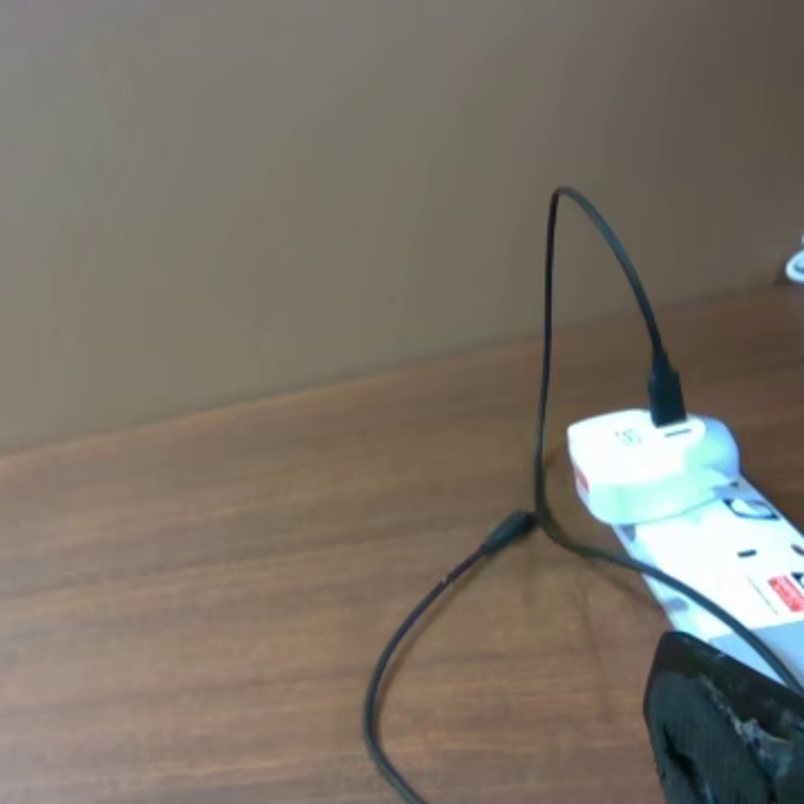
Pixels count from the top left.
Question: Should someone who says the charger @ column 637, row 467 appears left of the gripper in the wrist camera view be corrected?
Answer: Yes.

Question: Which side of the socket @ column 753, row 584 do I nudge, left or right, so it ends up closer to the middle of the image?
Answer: Right.

